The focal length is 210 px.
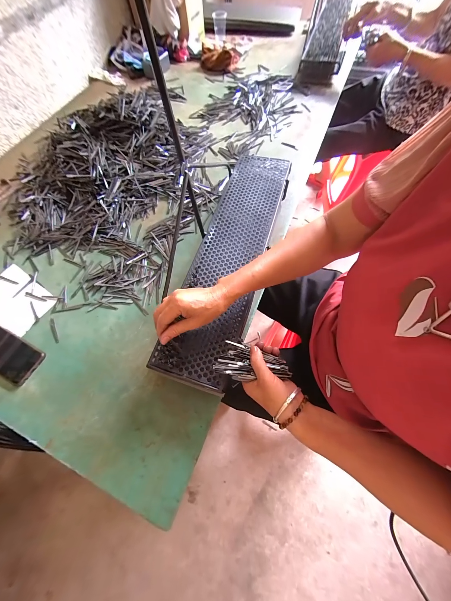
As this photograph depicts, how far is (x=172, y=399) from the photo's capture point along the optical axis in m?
0.407

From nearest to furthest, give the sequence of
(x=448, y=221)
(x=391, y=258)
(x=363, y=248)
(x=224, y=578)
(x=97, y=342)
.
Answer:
(x=448, y=221) < (x=391, y=258) < (x=363, y=248) < (x=97, y=342) < (x=224, y=578)

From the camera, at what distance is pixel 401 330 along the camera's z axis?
22.1cm

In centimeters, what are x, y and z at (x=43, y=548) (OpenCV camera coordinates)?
(-69.6, 95.0, 78.5)

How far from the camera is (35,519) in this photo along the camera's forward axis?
0.819 metres

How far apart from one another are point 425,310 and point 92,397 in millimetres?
543

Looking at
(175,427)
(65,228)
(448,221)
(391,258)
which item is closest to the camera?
(448,221)

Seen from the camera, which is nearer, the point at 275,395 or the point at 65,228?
the point at 275,395

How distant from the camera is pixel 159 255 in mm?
539

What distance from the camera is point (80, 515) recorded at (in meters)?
0.826

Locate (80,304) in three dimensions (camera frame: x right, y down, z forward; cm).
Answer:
(-35.4, 1.0, 50.1)

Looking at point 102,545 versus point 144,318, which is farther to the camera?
point 102,545

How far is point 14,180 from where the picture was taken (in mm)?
697

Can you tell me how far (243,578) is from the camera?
2.361 feet

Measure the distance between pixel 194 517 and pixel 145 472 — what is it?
0.683m

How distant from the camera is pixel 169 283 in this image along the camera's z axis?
0.513 metres

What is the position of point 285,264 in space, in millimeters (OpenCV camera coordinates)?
(99, -59, 338)

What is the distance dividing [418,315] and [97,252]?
66.8cm

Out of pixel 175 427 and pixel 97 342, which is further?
pixel 97 342

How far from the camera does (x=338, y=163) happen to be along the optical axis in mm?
1254

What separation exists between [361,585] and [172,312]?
3.942 ft

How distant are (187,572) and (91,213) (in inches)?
49.51

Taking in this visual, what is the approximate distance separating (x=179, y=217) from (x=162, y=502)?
0.623 meters
